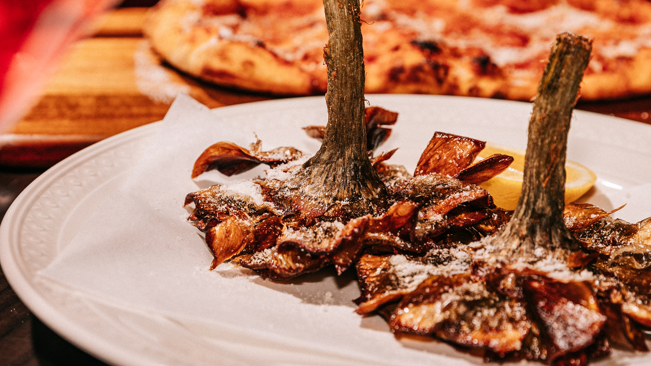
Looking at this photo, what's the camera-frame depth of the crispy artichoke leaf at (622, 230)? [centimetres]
Around 36.7 cm.
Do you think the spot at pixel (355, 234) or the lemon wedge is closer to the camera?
The spot at pixel (355, 234).
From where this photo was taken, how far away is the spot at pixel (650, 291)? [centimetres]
Around 32.6 cm.
